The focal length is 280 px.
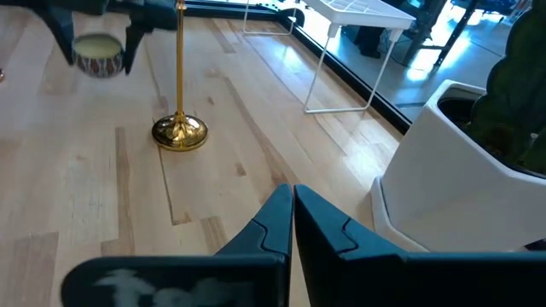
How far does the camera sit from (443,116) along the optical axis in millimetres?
204

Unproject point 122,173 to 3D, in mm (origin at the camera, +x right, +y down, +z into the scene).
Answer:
(-154, 23, 284)

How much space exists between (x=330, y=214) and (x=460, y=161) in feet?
0.585

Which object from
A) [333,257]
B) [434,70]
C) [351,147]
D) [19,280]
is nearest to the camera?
[333,257]

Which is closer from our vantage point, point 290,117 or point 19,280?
point 19,280

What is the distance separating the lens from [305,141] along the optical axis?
381 millimetres

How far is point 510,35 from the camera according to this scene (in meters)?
0.188

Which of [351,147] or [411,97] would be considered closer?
[351,147]

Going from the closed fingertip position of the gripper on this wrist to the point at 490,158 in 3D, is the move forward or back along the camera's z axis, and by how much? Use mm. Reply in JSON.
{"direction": "forward", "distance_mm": 73}

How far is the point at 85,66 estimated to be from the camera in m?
0.342

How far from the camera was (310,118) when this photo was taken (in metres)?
0.425

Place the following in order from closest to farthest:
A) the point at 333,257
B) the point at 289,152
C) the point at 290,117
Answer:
the point at 333,257 → the point at 289,152 → the point at 290,117

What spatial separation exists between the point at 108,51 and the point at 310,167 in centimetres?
29.7

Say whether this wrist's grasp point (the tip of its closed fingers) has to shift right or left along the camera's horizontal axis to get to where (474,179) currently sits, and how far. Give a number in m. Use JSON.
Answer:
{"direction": "right", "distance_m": 0.133}

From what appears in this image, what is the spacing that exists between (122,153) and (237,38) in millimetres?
411

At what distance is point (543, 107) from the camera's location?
186mm

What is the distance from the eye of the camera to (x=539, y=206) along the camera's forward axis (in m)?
0.176

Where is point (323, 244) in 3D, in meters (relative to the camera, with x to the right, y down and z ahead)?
(0.013, 0.023, 0.069)

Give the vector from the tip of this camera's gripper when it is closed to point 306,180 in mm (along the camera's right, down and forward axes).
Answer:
(31, 16, 217)

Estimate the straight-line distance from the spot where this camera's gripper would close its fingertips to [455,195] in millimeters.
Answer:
166

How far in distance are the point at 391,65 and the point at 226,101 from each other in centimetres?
308.8

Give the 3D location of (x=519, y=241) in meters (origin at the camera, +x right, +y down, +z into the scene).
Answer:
(0.183, 0.067, 0.202)

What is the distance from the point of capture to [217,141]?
0.349 metres

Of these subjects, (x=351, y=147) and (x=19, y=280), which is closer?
(x=19, y=280)

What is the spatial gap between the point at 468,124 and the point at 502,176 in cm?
6.1

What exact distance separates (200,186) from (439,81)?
3.357m

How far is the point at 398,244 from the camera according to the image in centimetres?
27.1
